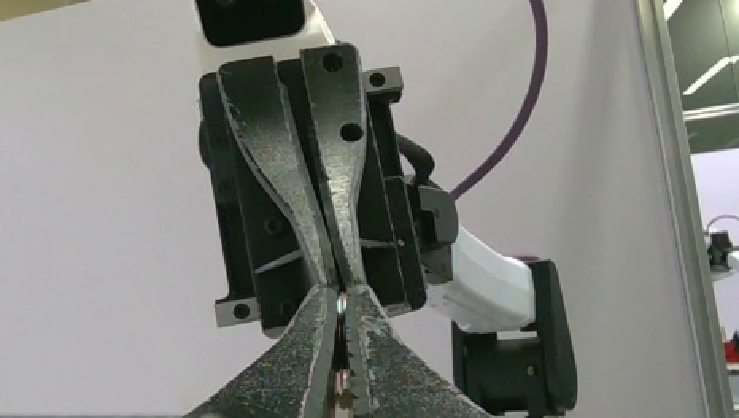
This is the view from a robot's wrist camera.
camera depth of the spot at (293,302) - 0.238 metres.
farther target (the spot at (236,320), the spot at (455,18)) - The spot at (455,18).
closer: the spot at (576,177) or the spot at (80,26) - The spot at (576,177).
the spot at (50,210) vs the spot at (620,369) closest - The spot at (620,369).
